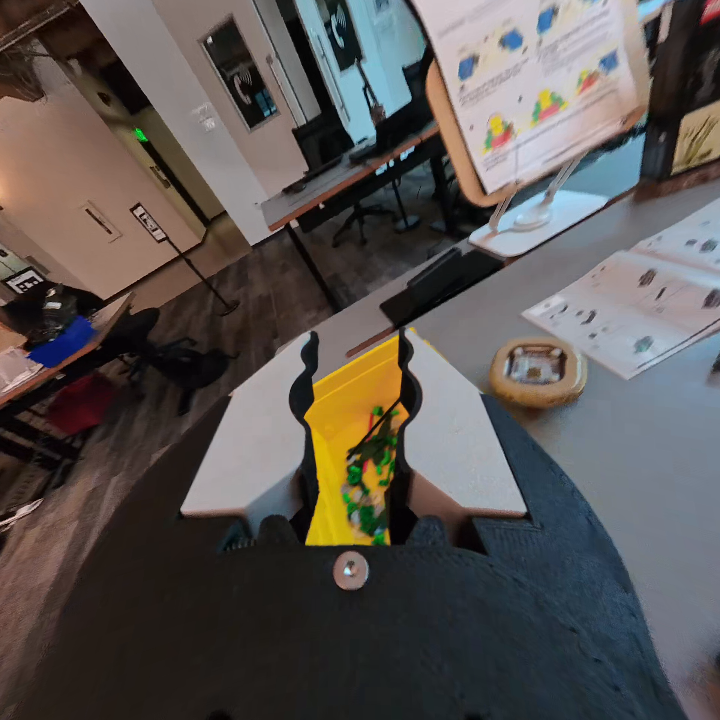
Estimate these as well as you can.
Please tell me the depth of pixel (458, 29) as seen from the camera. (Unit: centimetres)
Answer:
44.1 cm.
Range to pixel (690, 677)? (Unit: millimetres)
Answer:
205 mm.
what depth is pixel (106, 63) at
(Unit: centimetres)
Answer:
449.7 cm.
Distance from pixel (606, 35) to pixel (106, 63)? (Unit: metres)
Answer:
6.984 m.
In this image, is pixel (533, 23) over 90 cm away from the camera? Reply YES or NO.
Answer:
NO.
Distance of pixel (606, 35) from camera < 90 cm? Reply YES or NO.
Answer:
YES.
